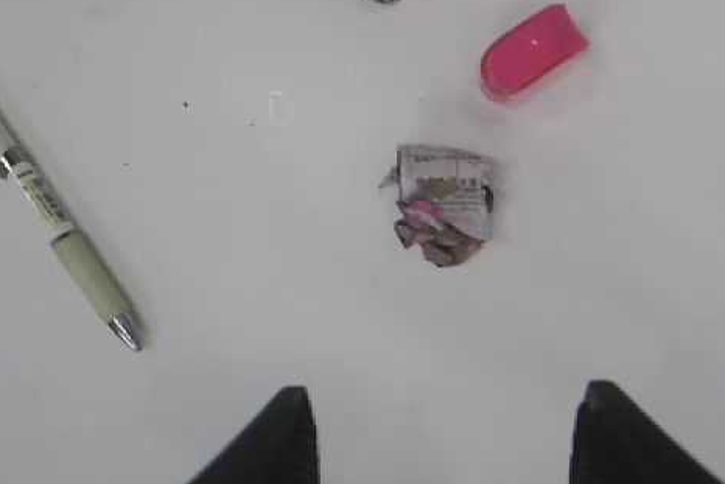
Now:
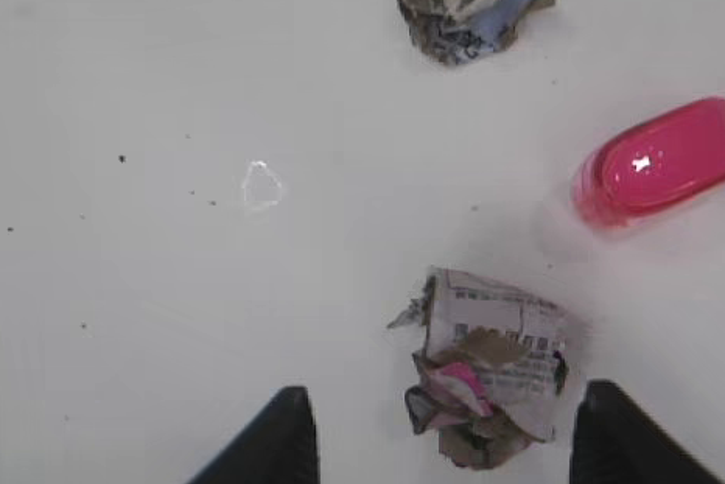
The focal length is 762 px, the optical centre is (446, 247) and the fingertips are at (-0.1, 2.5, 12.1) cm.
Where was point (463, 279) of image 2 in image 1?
[419, 149]
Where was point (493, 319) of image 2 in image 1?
[439, 172]
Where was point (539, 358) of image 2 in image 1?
[472, 191]
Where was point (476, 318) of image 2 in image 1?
[429, 173]
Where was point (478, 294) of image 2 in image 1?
[428, 158]
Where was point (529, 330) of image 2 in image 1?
[463, 175]
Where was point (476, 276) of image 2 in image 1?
[427, 145]
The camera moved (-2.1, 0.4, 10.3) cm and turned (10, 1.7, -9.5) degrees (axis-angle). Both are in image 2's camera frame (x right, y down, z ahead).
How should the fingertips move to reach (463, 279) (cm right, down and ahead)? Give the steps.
Same point in image 1: (419, 149)
Lens distortion: small
With the camera's turn undone = (419, 149) rotated by (-10, -1.7, 9.5) degrees = (402, 277)
Shift in x = 402 - 463 = -61 px
Pixels from centre = 402 - 446 = -44 px
Depth = (focal length · move right - pixels from centre · move ahead) / shift = (762 · (-2.1) - (-44) · 10.3) / (-61) = (-1600.2 - (-453.2)) / (-61) = -1147 / (-61) = 18.8 cm
Right of the camera = (x - centre x) · depth / focal length = (463 - 446) · 18.8 / 762 = 0.4 cm
Down from the camera = (y - centre y) · depth / focal length = (279 - 247) · 18.8 / 762 = 0.8 cm
From the fingertips = (right, down, depth) - fingertips = (0.4, 0.8, 18.8) - (-0.1, 2.5, 12.1) = (0.5, -1.7, 6.7) cm
Between the fingers? no
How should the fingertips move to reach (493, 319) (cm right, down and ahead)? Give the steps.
Same point in image 1: (439, 172)
Lens distortion: small
With the camera's turn undone = (439, 172) rotated by (-10, -1.7, 9.5) degrees = (418, 303)
Shift in x = 418 - 493 = -75 px
Pixels from centre = 418 - 446 = -28 px
Depth = (focal length · move right - pixels from centre · move ahead) / shift = (762 · (-2.1) - (-28) · 10.3) / (-75) = (-1600.2 - (-288.4)) / (-75) = -1311.8 / (-75) = 17.5 cm
Right of the camera = (x - centre x) · depth / focal length = (493 - 446) · 17.5 / 762 = 1.1 cm
Down from the camera = (y - centre y) · depth / focal length = (319 - 247) · 17.5 / 762 = 1.7 cm
From the fingertips = (right, down, depth) - fingertips = (1.1, 1.7, 17.5) - (-0.1, 2.5, 12.1) = (1.2, -0.8, 5.4) cm
Between the fingers? no
